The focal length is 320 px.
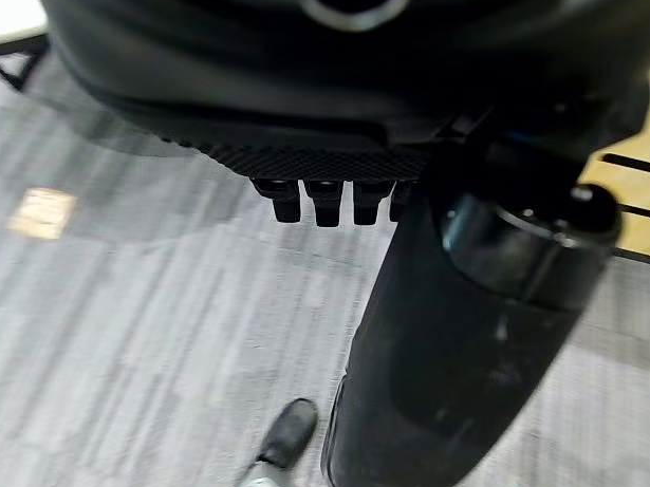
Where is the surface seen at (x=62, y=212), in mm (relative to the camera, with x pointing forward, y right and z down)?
(773, -600, -69)

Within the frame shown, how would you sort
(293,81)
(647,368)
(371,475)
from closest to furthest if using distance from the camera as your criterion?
1. (293,81)
2. (371,475)
3. (647,368)

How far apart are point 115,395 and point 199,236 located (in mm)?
337

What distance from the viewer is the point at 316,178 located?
8.5 cm

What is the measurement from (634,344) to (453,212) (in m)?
0.77

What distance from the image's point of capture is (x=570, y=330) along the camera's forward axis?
0.05 metres

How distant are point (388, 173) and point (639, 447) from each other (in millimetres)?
752

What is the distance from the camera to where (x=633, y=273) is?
60.4 centimetres

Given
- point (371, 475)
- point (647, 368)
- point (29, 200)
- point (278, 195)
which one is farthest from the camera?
point (29, 200)

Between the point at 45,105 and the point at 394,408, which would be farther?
the point at 45,105

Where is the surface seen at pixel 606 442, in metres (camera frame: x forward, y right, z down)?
(0.496, 0.476, 0.336)

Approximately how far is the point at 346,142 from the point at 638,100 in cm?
6.4

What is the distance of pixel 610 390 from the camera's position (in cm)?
52.7

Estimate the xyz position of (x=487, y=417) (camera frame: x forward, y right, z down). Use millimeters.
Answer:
(58, 31, 34)

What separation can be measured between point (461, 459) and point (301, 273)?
1.962 feet

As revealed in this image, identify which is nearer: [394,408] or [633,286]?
[394,408]

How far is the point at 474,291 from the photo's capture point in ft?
0.16

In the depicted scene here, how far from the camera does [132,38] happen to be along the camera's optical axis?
4.7 cm

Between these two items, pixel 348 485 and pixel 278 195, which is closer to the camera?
pixel 348 485

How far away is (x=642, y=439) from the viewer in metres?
0.49

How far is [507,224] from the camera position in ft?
0.14

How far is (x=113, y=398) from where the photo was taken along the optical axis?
0.59 m

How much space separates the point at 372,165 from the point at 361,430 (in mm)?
63
